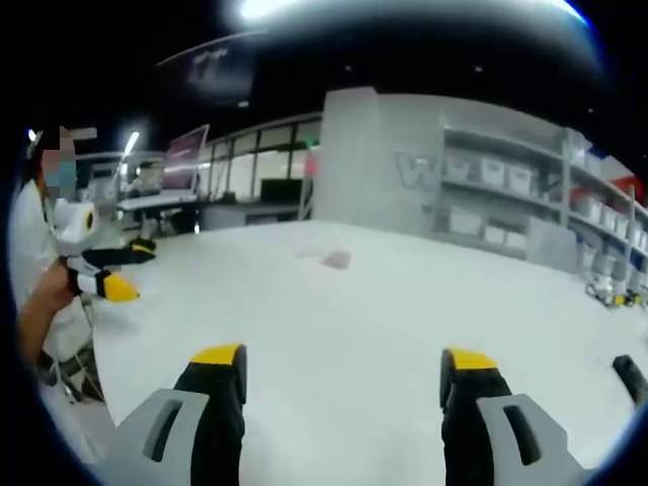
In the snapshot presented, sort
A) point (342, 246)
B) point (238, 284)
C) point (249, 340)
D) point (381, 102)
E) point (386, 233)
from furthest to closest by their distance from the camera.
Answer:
point (381, 102)
point (386, 233)
point (342, 246)
point (238, 284)
point (249, 340)

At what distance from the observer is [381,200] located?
8.676 ft

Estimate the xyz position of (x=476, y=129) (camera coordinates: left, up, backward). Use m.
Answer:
(-1.707, 1.499, -1.909)

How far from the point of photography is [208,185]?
189.55 inches

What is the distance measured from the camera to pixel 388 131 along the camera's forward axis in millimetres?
2455

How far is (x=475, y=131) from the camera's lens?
1.826m

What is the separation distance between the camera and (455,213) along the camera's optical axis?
7.067ft

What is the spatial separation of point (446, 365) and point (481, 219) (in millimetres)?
2513

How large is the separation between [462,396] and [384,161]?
9.276ft

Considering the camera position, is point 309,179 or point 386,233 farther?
point 309,179

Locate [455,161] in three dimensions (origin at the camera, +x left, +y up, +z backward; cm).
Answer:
(-135.8, 103.3, -205.2)

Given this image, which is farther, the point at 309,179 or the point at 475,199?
the point at 309,179

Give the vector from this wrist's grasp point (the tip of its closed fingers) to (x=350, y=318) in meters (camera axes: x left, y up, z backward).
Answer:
(-0.007, -0.036, -0.154)

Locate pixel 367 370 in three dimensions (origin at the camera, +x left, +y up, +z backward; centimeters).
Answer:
(-2.9, -11.6, -18.6)

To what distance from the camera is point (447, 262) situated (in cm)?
62.0

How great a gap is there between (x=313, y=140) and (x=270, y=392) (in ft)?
12.956

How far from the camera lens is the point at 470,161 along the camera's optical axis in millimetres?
1960

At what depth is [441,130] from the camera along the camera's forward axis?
2129 millimetres

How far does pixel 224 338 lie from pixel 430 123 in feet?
9.616

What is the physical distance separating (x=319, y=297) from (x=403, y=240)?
28.96 inches

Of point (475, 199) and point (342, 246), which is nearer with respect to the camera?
point (342, 246)

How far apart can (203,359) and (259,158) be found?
4.710 m

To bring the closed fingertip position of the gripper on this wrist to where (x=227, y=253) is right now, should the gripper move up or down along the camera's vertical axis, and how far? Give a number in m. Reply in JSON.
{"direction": "up", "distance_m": 0.049}

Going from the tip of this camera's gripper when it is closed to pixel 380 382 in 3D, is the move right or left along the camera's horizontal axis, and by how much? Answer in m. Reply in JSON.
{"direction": "right", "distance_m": 0.028}

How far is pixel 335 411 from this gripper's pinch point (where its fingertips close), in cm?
7.2

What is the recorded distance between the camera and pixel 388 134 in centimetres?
246.5

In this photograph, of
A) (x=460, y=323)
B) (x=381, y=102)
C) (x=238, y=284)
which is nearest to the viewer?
(x=460, y=323)
